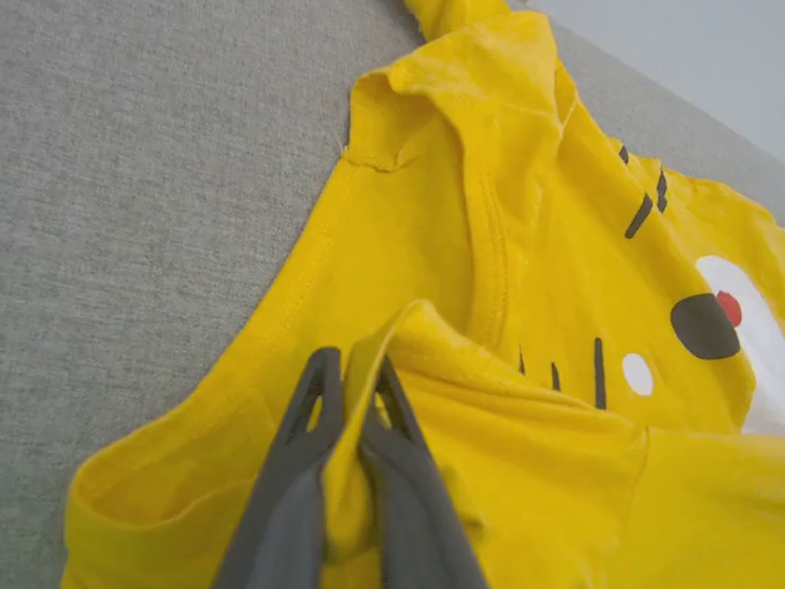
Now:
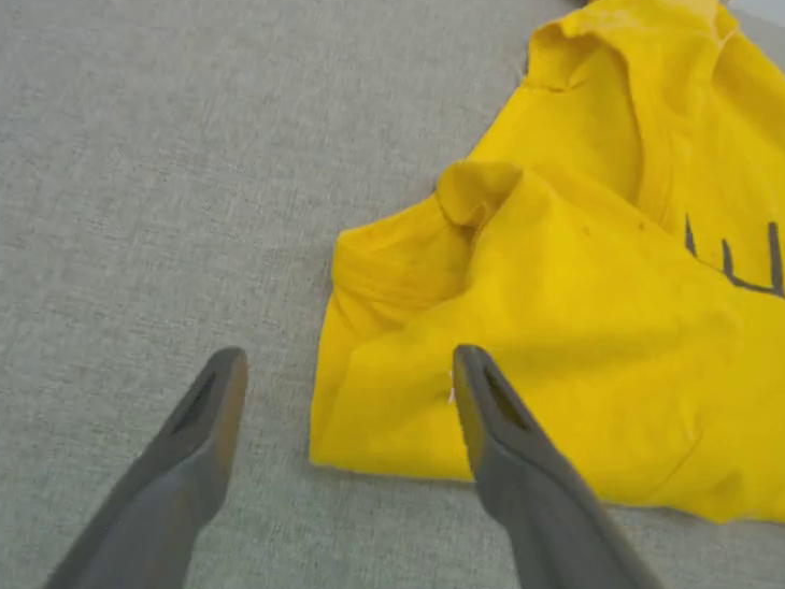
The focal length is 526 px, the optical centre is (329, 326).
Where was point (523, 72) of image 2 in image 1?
[343, 140]
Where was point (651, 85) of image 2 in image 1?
[489, 187]
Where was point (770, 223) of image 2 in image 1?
[596, 338]
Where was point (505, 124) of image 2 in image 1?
[321, 226]
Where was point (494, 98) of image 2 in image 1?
[307, 181]
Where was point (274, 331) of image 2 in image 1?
out of view
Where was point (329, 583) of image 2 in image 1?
out of view
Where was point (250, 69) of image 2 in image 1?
out of view
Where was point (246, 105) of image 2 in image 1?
out of view
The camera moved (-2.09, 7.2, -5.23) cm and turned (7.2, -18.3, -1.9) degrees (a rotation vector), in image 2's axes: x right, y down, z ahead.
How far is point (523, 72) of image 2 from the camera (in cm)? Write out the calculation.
In image 1: (343, 140)
Lens distortion: small
Corrected for the turn = (343, 140) rotated by (-7.2, 18.3, 1.9) degrees = (520, 206)
Parallax in y = 206 − 72 = 134 px
Pixels from centre = 206 − 326 = -120 px
Depth = (focal length × move down − pixels from centre × move ahead) / parallax = (526 × 7.2 − (-120) × (-5.23)) / 134 = (3787.2 − 627.6) / 134 = 3159.6 / 134 = 23.6 cm
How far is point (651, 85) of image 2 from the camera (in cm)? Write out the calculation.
In image 1: (489, 187)
Lens distortion: small
Corrected for the turn = (489, 187) rotated by (-7.2, 18.3, 1.9) degrees = (697, 248)
Parallax in y = 248 − 85 = 163 px
Pixels from centre = 248 − 326 = -78 px
Depth = (focal length × move down − pixels from centre × move ahead) / parallax = (526 × 7.2 − (-78) × (-5.23)) / 163 = (3787.2 − 407.94) / 163 = 3379.26 / 163 = 20.7 cm
